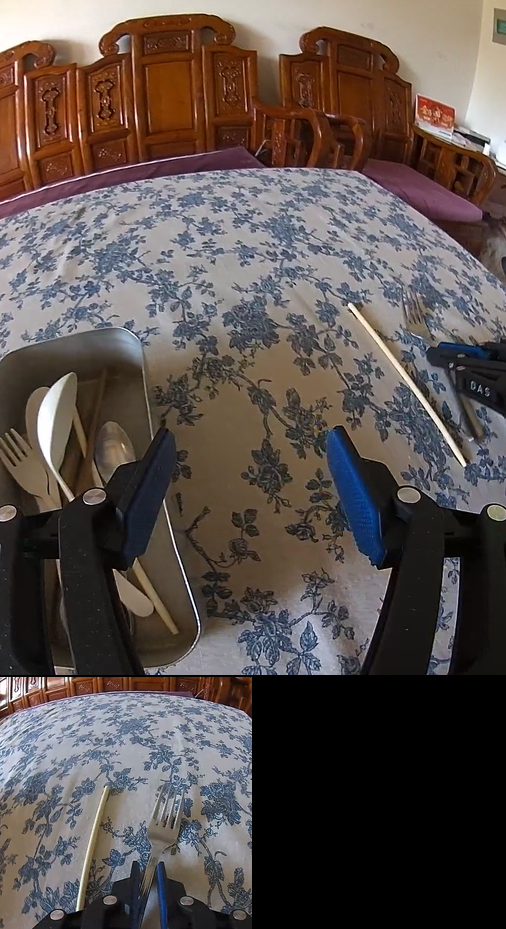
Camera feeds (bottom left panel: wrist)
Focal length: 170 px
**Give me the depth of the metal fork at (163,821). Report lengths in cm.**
Roughly 15.1 cm.

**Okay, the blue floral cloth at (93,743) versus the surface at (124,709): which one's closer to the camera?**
The closer one is the blue floral cloth at (93,743).

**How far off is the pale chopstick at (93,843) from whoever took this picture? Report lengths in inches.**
About 5.6 in.

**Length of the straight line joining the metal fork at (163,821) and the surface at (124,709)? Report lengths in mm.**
Straight line: 332 mm.

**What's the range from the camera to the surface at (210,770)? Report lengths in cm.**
It's about 19.8 cm away.

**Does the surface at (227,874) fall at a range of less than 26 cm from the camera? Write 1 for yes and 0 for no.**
1

